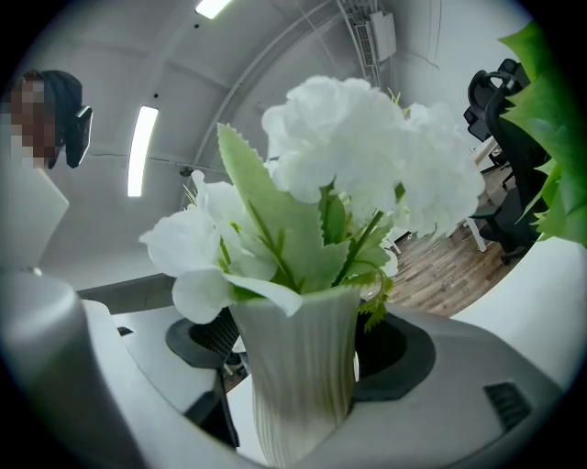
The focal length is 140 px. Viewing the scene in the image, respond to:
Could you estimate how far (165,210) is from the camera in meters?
2.617

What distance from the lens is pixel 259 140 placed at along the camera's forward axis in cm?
268.0

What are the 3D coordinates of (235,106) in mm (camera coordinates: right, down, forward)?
(-1005, -2081, 1779)

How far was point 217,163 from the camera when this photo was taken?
253.7 cm

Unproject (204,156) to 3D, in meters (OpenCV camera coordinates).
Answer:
(-1.744, -1.414, 2.210)

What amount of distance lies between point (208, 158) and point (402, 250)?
14.668ft

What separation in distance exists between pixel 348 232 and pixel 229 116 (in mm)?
2912

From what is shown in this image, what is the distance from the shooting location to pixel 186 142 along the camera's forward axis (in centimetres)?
188.5

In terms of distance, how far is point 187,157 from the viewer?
6.918 ft

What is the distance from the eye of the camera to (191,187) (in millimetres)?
2591

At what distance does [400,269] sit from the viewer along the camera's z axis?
1.948 meters

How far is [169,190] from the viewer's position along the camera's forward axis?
232.4 centimetres

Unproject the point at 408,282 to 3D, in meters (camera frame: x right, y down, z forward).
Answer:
(1.518, 0.710, 1.480)

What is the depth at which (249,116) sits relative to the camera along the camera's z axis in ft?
6.833
